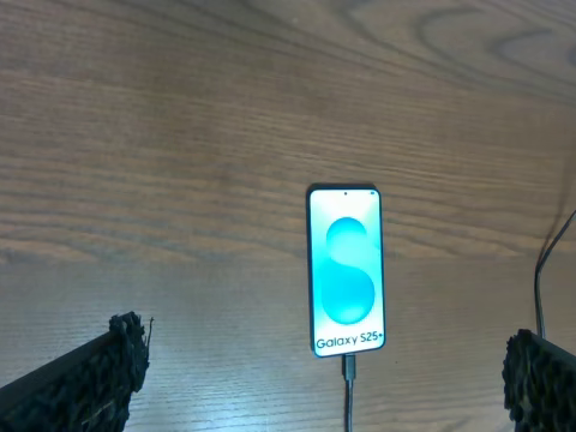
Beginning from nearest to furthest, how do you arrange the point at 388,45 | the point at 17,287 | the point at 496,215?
the point at 17,287
the point at 388,45
the point at 496,215

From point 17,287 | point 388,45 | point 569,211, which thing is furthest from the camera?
point 569,211

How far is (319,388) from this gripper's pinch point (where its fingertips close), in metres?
0.300

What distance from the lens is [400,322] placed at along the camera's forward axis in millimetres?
391

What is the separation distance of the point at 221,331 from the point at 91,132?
0.194 metres

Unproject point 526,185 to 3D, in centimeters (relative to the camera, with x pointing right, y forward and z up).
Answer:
(28.8, 44.4, 3.7)

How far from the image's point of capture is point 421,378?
1.297ft

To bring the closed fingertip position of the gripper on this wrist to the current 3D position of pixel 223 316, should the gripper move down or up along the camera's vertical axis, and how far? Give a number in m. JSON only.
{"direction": "down", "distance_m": 0.053}

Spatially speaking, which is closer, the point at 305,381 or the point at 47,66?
the point at 47,66

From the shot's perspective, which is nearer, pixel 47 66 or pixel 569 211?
pixel 47 66

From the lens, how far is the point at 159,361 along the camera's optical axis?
1.082 ft

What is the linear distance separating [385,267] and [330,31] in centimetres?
24.1

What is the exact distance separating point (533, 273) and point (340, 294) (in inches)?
10.13

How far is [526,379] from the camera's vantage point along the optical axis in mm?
83

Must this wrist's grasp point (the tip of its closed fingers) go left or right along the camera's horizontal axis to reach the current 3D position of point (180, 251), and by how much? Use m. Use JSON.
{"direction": "left", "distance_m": 0.097}

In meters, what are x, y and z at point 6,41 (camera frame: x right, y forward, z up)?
(-0.209, 0.310, 0.131)

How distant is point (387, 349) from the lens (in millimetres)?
385

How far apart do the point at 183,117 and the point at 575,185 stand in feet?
1.568

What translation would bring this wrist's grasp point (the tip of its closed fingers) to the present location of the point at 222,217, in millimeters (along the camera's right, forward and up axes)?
(-64, 253, 32)

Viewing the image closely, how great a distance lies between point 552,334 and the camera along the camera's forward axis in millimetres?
447

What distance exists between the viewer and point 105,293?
321 millimetres

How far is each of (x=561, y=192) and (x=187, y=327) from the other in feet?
1.517

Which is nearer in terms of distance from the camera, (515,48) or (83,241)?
(83,241)

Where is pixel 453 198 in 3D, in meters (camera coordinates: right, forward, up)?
(0.182, 0.414, 0.019)

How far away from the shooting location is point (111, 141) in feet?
1.071

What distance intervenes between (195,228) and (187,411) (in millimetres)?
153

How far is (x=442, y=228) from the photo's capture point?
0.408 metres
